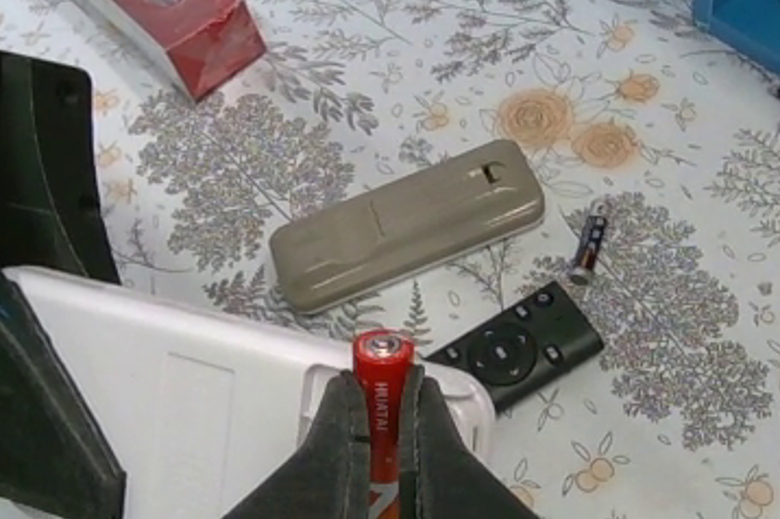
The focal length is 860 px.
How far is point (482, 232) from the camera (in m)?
0.40
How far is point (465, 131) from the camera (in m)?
0.45
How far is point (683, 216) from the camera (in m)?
0.40
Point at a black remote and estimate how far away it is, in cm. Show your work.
Pixel: (539, 339)
Endpoints: (495, 317), (538, 389)
Size in the image = √((538 − 495)² + (389 − 317)²) = 84 px
Actual size ≈ 3.6 cm
Depth = focal length × actual size / size in the image = 860 × 3.6 / 84 = 36.9 cm
